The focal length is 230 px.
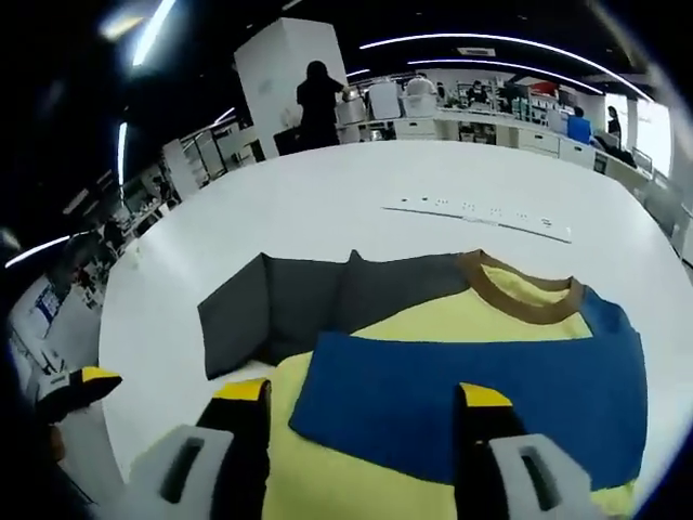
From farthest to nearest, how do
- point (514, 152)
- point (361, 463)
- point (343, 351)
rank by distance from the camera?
point (514, 152), point (343, 351), point (361, 463)

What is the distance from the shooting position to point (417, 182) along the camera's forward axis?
1.341 ft

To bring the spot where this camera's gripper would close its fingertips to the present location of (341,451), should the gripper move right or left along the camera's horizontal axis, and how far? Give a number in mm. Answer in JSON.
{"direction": "left", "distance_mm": 22}

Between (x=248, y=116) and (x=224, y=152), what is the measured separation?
3433mm

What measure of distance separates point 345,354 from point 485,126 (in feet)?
16.075

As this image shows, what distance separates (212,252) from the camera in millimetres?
377

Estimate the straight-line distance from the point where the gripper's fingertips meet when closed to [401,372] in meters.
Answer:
0.032

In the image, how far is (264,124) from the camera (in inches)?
87.10

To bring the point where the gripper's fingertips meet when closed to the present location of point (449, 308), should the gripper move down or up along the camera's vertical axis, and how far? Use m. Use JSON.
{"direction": "up", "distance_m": 0.030}

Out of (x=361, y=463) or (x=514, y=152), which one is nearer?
(x=361, y=463)

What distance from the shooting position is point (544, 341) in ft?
0.436

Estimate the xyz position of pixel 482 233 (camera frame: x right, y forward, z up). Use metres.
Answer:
(0.159, 0.257, 0.058)

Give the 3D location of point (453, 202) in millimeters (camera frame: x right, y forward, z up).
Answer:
(150, 325, 121)

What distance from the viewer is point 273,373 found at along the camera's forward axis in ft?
0.552

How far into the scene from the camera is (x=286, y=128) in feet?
6.840

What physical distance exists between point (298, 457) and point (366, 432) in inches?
2.02

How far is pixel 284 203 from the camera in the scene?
0.473 meters

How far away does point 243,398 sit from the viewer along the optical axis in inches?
3.19

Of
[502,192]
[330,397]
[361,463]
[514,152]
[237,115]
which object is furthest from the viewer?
[237,115]

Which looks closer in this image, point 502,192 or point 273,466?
point 273,466

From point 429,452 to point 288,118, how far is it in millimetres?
2765

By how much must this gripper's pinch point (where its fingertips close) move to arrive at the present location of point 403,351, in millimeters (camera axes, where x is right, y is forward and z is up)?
(23, 35, 1)

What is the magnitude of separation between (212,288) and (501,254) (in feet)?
1.257

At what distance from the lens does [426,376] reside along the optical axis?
143mm

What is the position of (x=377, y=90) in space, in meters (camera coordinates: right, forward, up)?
(0.185, 1.623, 1.794)

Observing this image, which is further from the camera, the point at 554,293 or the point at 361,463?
the point at 554,293

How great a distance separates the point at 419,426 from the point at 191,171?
668.7 centimetres
